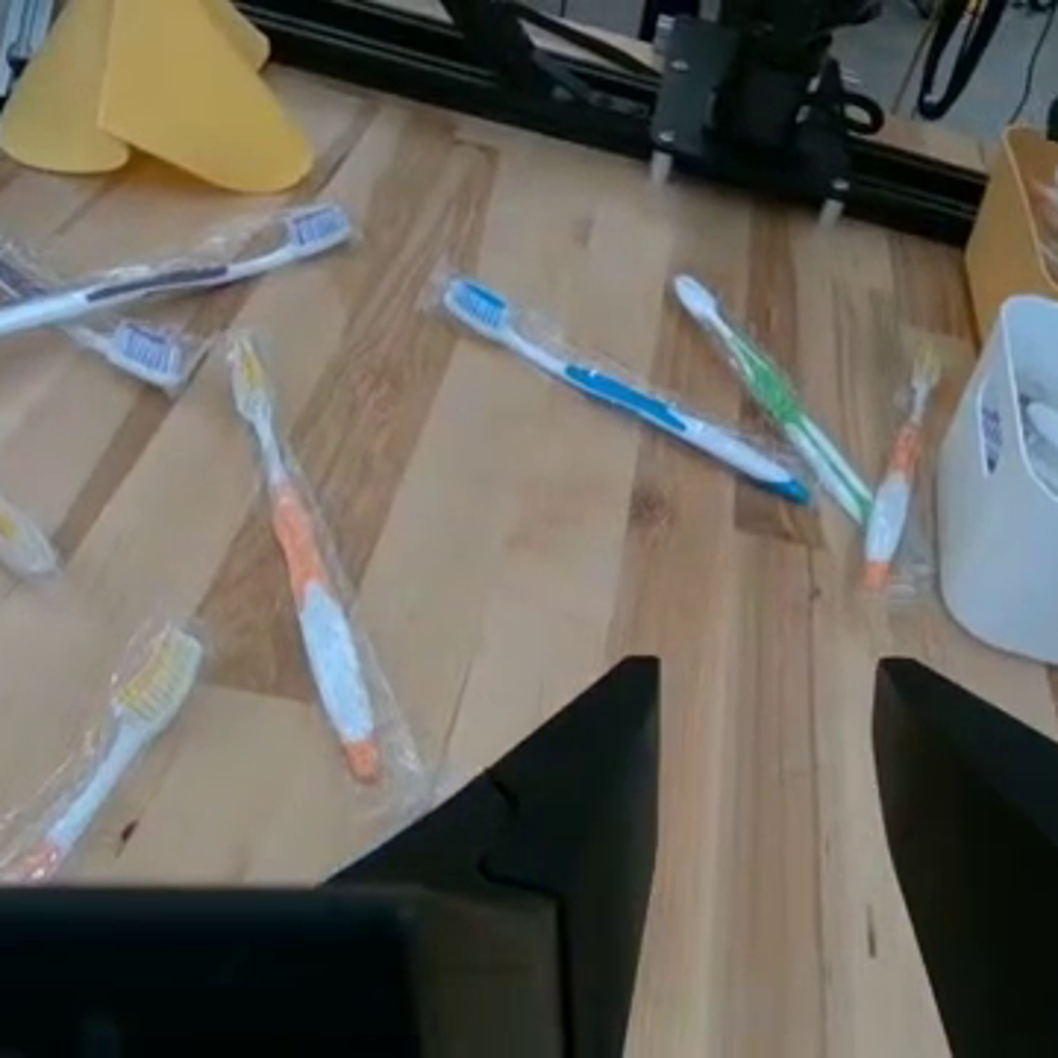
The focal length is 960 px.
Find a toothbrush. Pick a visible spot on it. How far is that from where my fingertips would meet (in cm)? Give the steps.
Where the fingertips would meet: pixel (768, 696), depth ≈ 10.9 cm
Toothbrush: pixel (474, 304), depth ≈ 43.2 cm
Forward = object depth - fingertip depth = 43.2 - 10.9 = 32.3 cm
Right of the fingertips ≈ -10.1 cm
Down from the fingertips ≈ -12.2 cm
Straight-line distance = sqrt(forward^2 + right^2 + down^2) = sqrt(32.3^2 + (-10.1)^2 + (-12.2)^2) = 36.0 cm
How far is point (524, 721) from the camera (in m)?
0.31
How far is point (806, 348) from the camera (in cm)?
49.0
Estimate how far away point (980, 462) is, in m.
0.37
